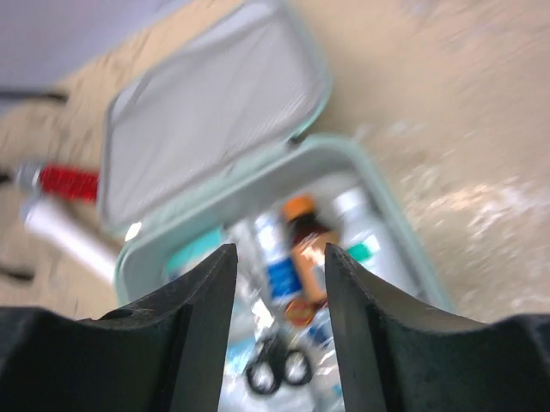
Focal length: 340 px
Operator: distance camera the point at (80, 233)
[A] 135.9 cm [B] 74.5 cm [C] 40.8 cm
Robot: C
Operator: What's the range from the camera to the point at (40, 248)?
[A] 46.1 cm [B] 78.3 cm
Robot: A
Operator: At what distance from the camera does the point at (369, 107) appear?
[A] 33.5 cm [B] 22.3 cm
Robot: A
